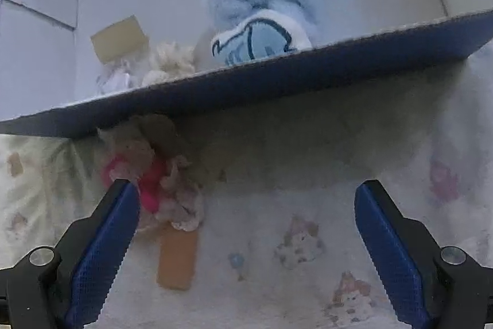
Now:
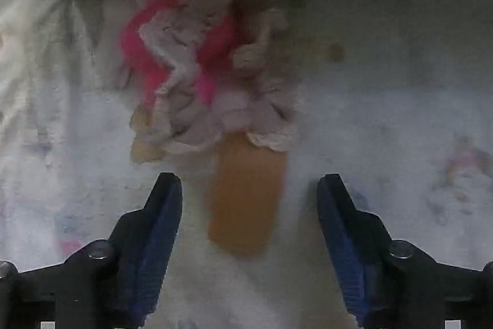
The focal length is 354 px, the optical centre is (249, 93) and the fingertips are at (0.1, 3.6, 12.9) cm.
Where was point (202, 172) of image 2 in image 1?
[152, 246]
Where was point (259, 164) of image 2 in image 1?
[182, 239]
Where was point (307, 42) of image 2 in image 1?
[205, 169]
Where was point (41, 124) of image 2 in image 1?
[56, 225]
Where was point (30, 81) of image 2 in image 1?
[47, 198]
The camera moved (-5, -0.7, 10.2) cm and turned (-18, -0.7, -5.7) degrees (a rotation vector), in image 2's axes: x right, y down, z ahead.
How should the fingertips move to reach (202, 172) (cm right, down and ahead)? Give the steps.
Same point in image 1: (152, 246)
Lens distortion: too large to triangulate
Depth ≈ 13.9 cm
Right of the camera = (x − centre x) × depth ÷ focal length = (202 − 249) × 13.9 ÷ 354 = -1.8 cm
Down from the camera = (y − centre y) × depth ÷ focal length = (172 − 93) × 13.9 ÷ 354 = 3.1 cm
Offset = (right, down, depth) − fingertips = (-1.8, 3.1, 13.9) − (0.1, 3.6, 12.9) = (-1.9, -0.5, 1.0) cm
Is that point where the fingertips would close? maybe
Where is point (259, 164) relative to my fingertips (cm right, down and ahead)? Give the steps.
Same point in image 1: (182, 239)
Lens distortion: too large to triangulate
Depth ≈ 13.0 cm
Right of the camera = (x − centre x) × depth ÷ focal length = (259 − 249) × 13.0 ÷ 354 = 0.4 cm
Down from the camera = (y − centre y) × depth ÷ focal length = (164 − 93) × 13.0 ÷ 354 = 2.6 cm
Offset = (right, down, depth) − fingertips = (0.4, 2.6, 13.0) − (0.1, 3.6, 12.9) = (0.3, -1.0, 0.1) cm
Is that point where the fingertips would close? yes
